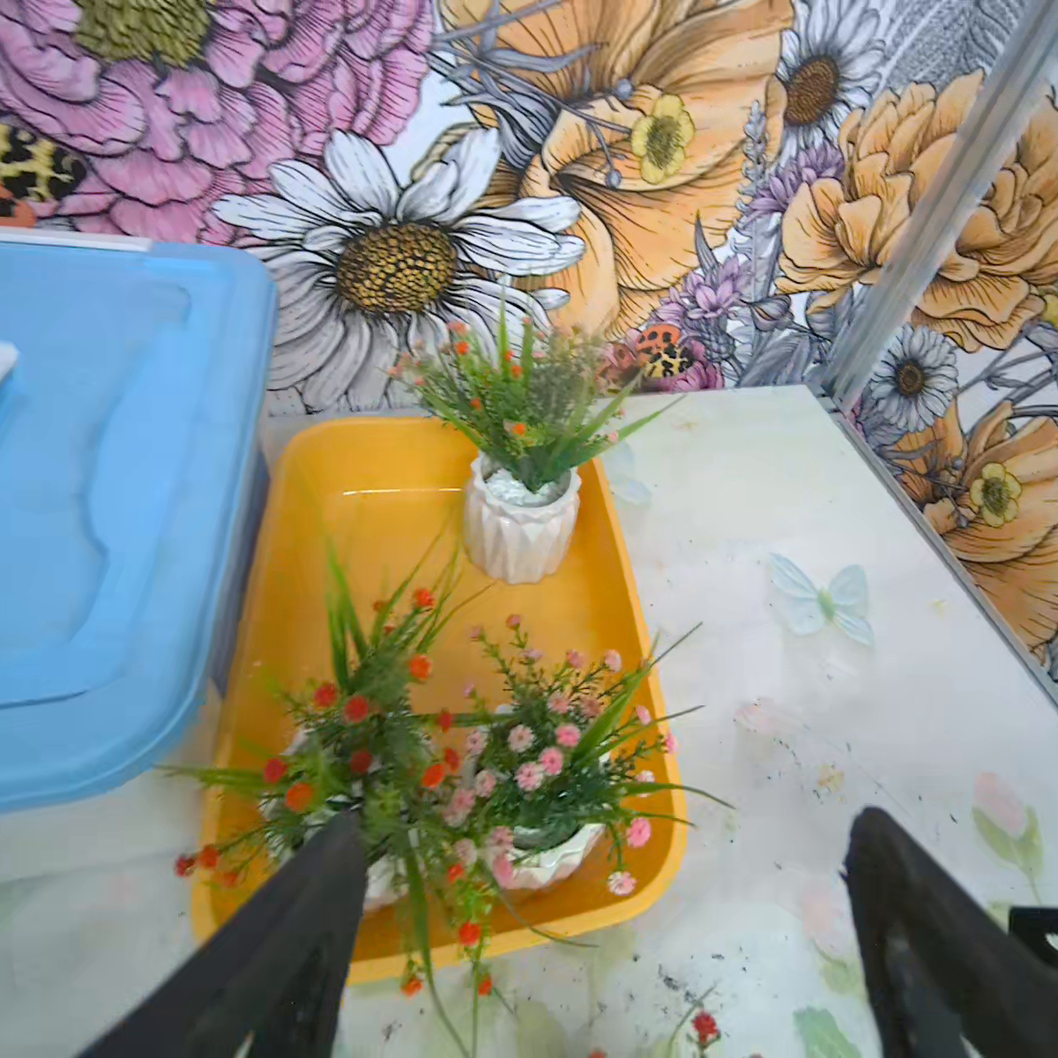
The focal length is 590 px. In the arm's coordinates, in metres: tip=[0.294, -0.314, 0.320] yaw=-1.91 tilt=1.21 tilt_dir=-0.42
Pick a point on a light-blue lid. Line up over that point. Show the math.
Light-blue lid: at (1, 633)
Spot straight below the gripper: (497, 1010)
Gap right in the picture: about -0.207 m
Gap up in the picture: about 0.089 m
Picture right, in the arm's axes = (cos(yaw), sin(yaw)) = (cos(-1.91), sin(-1.91)) = (-0.333, -0.943)
Picture up, in the arm's axes = (-sin(yaw), cos(yaw)) = (0.943, -0.333)
Move = gap right * picture right + gap up * picture up = -0.207 * (-0.333, -0.943) + 0.089 * (0.943, -0.333) = (0.153, 0.166) m
Goal = tip + move = (0.294, -0.314) + (0.153, 0.166) = (0.447, -0.148) m
Distance to move = sqrt(0.153^2 + 0.166^2) = 0.226 m
Lined up before moving (within 0.02 m)? 0.226 >= 0.02, so no
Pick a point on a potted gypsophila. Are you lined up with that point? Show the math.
Potted gypsophila: at (518, 394)
Spot straight below the gripper: (497, 1010)
Gap right in the picture: about -0.035 m (measured in the arm's xy plane; from this camera angle, the point appears right of the landing spot)
Gap up in the picture: about 0.312 m
Picture right, in the arm's axes = (cos(yaw), sin(yaw)) = (cos(-1.91), sin(-1.91)) = (-0.333, -0.943)
Picture up, in the arm's axes = (-sin(yaw), cos(yaw)) = (0.943, -0.333)
Move = gap right * picture right + gap up * picture up = -0.035 * (-0.333, -0.943) + 0.312 * (0.943, -0.333) = (0.306, -0.071) m
Goal = tip + move = (0.294, -0.314) + (0.306, -0.071) = (0.600, -0.385) m
Distance to move = sqrt(0.306^2 + (-0.071)^2) = 0.314 m
Lined up (within 0.02 m)? 0.314 >= 0.02, so no
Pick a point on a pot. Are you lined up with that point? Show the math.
Pot: at (518, 526)
Spot straight below the gripper: (497, 1010)
Gap right in the picture: about -0.023 m (measured in the arm's xy plane; from this camera angle, the point appears right of the landing spot)
Gap up in the picture: about 0.267 m
Picture right, in the arm's axes = (cos(yaw), sin(yaw)) = (cos(-1.91), sin(-1.91)) = (-0.333, -0.943)
Picture up, in the arm's axes = (-sin(yaw), cos(yaw)) = (0.943, -0.333)
Move = gap right * picture right + gap up * picture up = -0.023 * (-0.333, -0.943) + 0.267 * (0.943, -0.333) = (0.259, -0.067) m
Goal = tip + move = (0.294, -0.314) + (0.259, -0.067) = (0.553, -0.381) m
Distance to move = sqrt(0.259^2 + (-0.067)^2) = 0.268 m
Lined up (within 0.02 m)? 0.268 >= 0.02, so no
